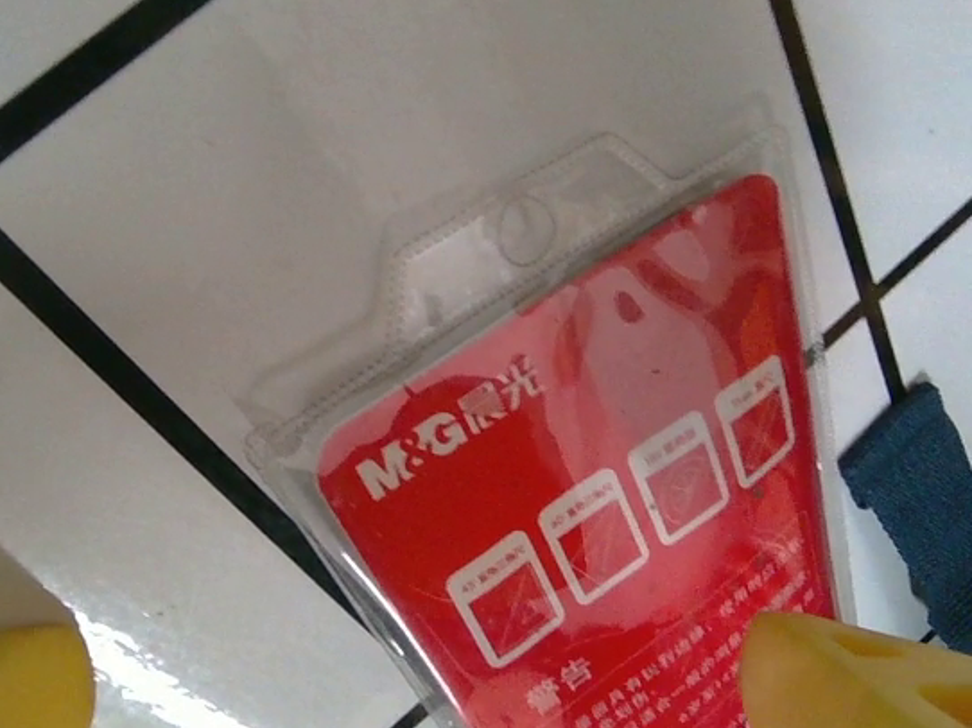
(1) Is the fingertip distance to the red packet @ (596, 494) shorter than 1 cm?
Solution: no
